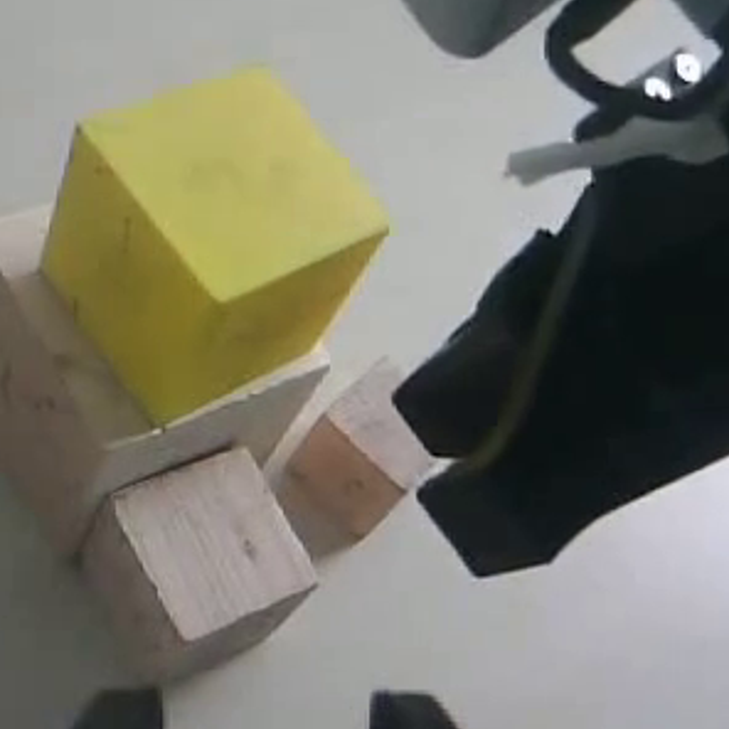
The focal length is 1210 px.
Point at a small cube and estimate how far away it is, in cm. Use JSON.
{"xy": [198, 567], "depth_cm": 35.6}
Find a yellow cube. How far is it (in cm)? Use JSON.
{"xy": [213, 235], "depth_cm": 29.4}
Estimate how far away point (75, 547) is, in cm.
38.7
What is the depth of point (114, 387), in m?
0.337
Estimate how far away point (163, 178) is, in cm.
29.9
